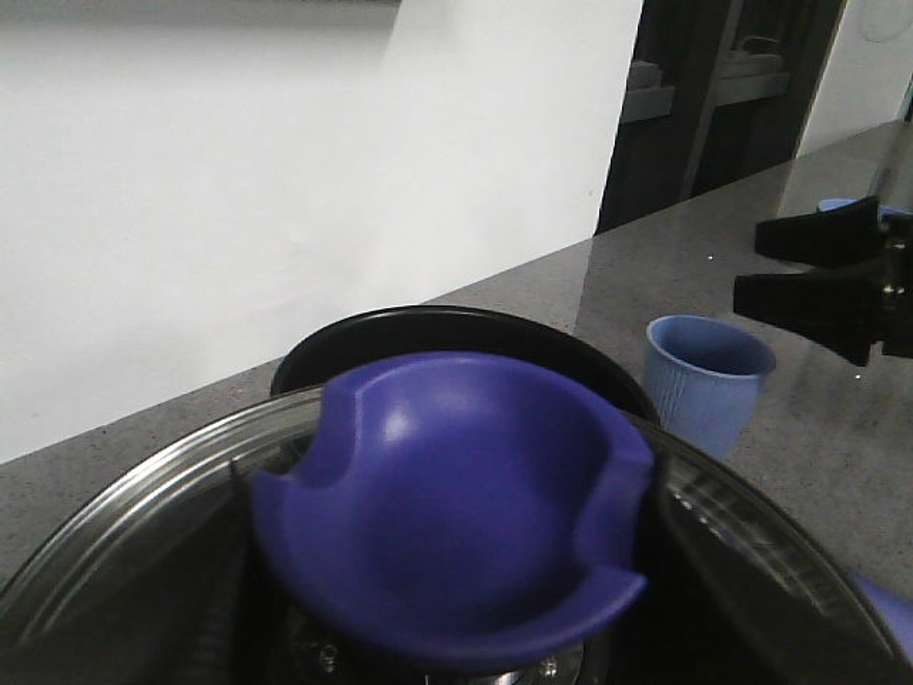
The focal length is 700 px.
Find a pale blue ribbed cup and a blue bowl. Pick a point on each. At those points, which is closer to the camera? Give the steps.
Pale blue ribbed cup: at (689, 381), depth: about 44.2 cm
Blue bowl: at (451, 521), depth: about 11.3 cm
Depths: 11.3 < 44.2
Closer to the camera: blue bowl
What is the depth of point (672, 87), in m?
1.419
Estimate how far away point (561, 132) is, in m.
0.741
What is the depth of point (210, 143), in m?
0.458
